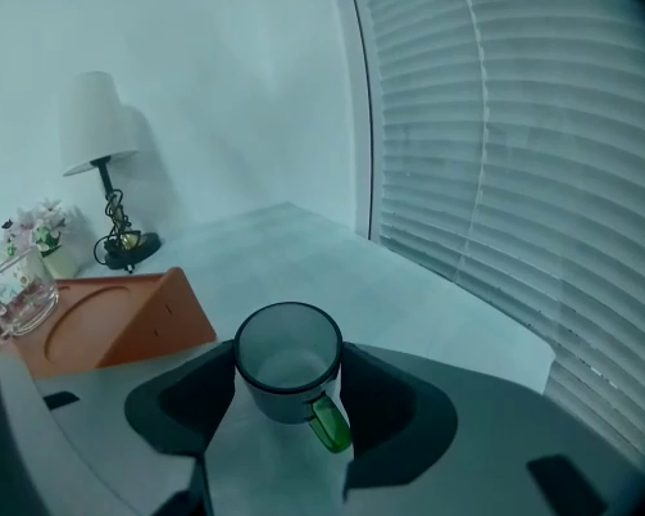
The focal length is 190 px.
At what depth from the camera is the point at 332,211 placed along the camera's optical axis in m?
0.395

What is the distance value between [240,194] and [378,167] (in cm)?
34.7

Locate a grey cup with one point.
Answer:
[281,358]

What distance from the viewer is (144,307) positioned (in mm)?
89

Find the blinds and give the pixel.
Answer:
(519,158)

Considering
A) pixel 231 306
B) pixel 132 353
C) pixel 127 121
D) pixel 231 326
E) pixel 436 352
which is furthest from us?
pixel 127 121

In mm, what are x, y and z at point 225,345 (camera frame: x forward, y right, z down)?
(79, -45, 42)

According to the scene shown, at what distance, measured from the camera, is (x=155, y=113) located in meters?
0.267

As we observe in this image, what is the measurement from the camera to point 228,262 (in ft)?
0.890

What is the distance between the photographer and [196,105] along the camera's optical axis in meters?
0.311

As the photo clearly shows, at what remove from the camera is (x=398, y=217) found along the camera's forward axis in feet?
0.987

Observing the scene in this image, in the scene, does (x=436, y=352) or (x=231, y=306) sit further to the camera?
(x=231, y=306)

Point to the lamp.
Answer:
[104,171]

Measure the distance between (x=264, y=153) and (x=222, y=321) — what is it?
0.437 metres

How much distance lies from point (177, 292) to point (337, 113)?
13.66 inches

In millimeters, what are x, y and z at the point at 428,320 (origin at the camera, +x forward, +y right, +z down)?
(174, 102, 59)

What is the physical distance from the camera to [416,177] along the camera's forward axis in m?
0.251

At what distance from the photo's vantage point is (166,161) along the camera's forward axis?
1.064 ft

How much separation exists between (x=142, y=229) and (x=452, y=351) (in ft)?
1.946

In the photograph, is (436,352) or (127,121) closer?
(436,352)
